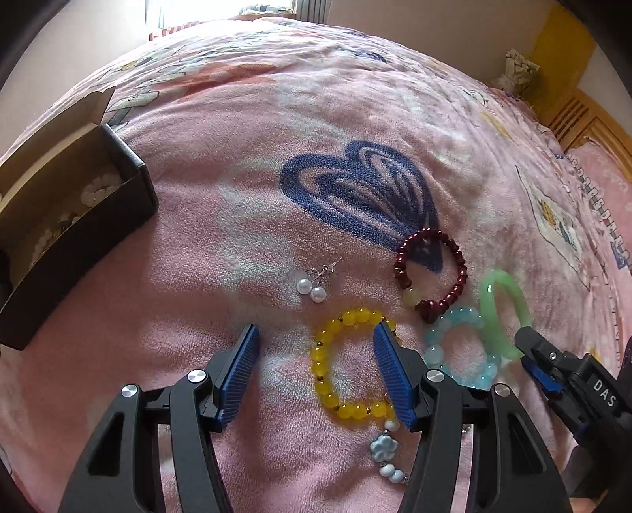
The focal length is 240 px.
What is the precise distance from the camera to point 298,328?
0.12 metres

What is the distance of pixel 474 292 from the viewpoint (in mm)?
150

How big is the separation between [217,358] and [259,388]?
2.8 centimetres

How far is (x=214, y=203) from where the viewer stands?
13.6cm

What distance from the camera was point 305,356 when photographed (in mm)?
112

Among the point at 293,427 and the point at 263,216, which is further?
the point at 263,216

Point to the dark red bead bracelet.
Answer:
(433, 274)

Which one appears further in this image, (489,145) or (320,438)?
(489,145)

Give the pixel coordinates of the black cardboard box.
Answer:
(75, 253)

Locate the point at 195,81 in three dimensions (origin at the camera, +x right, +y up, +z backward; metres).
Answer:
(-0.150, 0.241, -0.208)

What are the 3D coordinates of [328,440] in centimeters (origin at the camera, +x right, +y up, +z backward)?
(0.7, -7.9, -9.4)

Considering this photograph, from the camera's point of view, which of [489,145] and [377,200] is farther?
[489,145]

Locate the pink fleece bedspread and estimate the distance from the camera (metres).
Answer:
[221, 221], 0.132 metres

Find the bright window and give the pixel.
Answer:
(221,5)

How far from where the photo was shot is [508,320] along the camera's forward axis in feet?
0.48

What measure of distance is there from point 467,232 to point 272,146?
16.9 centimetres

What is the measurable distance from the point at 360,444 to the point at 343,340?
0.06 m

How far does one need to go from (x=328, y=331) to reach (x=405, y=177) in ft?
0.44

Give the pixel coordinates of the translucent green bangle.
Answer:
(504, 311)

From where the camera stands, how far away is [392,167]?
175mm

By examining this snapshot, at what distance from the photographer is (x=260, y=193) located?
145mm

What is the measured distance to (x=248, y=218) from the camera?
0.14m
